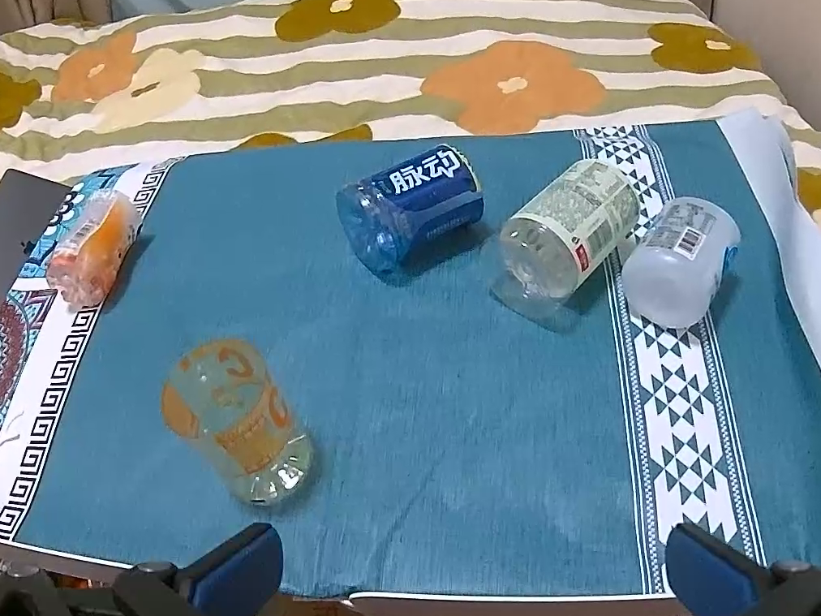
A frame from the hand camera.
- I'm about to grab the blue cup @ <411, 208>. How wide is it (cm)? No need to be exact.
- 6 cm
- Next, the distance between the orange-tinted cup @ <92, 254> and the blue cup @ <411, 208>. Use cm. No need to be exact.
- 25 cm
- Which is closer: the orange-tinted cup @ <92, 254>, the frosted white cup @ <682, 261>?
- the frosted white cup
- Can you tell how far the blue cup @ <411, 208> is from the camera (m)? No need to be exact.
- 0.38 m
